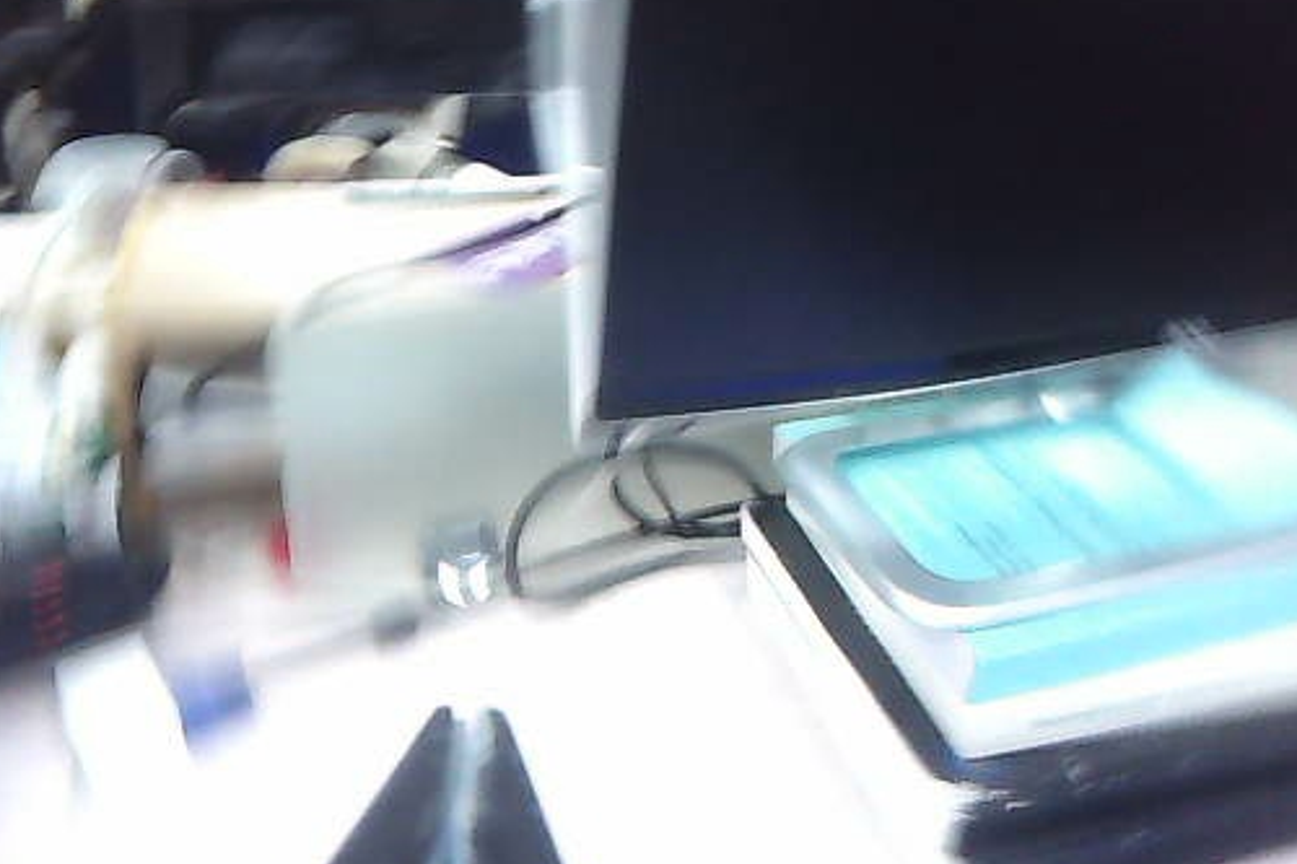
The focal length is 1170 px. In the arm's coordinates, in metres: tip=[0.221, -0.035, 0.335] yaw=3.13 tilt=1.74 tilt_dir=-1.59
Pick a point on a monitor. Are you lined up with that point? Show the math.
Monitor: at (976, 14)
Spot straight below the gripper: below the image
Error right in the image ≈ 0.140 m
Error up in the image ≈ 0.330 m
Image right, in the arm's axes = (cos(yaw), sin(yaw)) = (cos(3.13), sin(3.13)) = (-1.000, 0.012)
Image up, in the arm's axes = (-sin(yaw), cos(yaw)) = (-0.012, -1.000)
Move = error right × image right + error up × image up = 0.140 × (-1.000, 0.012) + 0.330 × (-0.012, -1.000) = (-0.144, -0.328) m
Target = tip + move = (0.221, -0.035) + (-0.144, -0.328) = (0.077, -0.363) m
Distance to move = √((-0.144)² + (-0.328)²) = 0.358 m
Lined up (within 0.02 m)? 0.358 ≥ 0.02, so no
